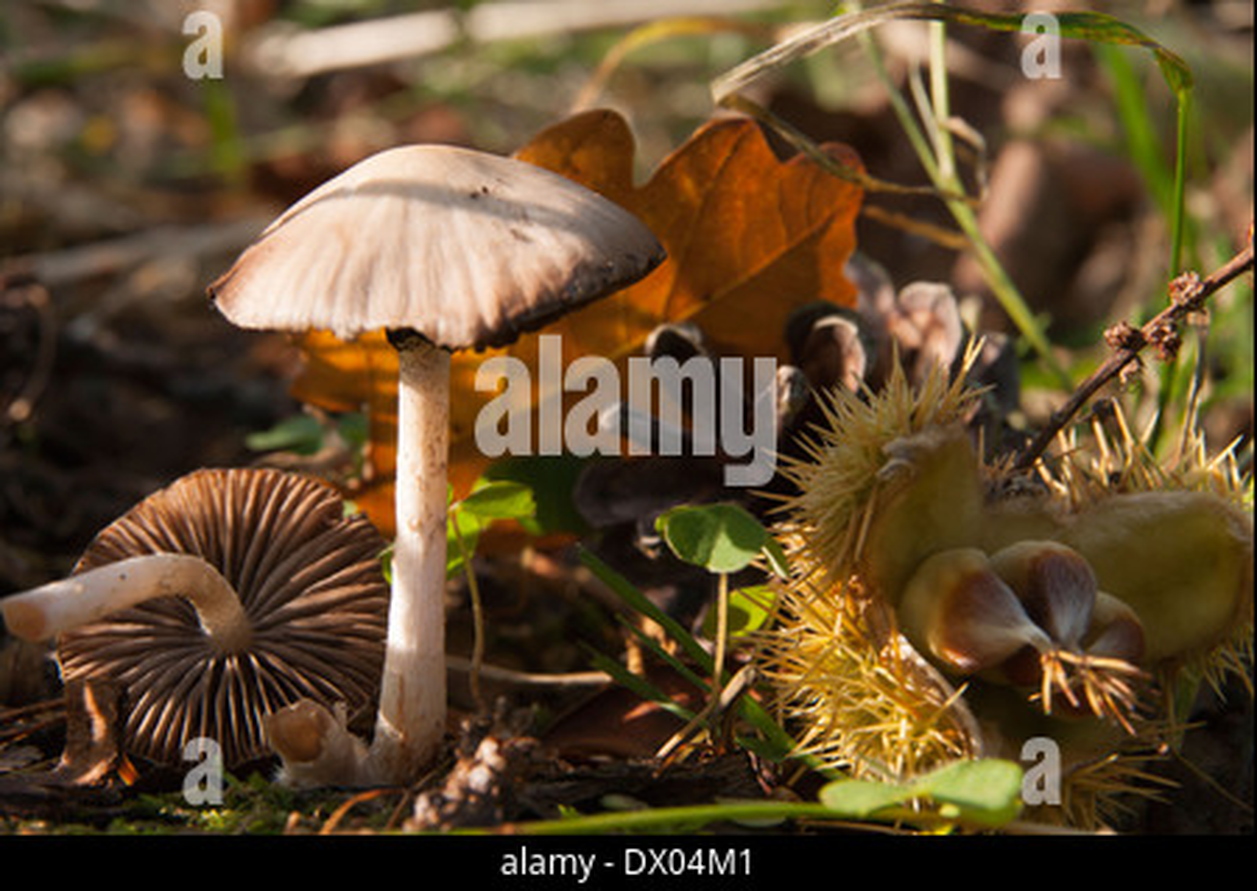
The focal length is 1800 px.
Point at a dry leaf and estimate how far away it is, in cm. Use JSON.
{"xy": [702, 280], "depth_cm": 28.3}
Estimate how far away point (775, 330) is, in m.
0.29
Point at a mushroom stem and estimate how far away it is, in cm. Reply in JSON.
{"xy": [417, 568], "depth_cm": 24.4}
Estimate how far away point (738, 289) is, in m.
0.28
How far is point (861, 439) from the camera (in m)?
0.23
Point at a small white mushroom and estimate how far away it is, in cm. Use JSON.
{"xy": [428, 303], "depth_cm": 21.8}
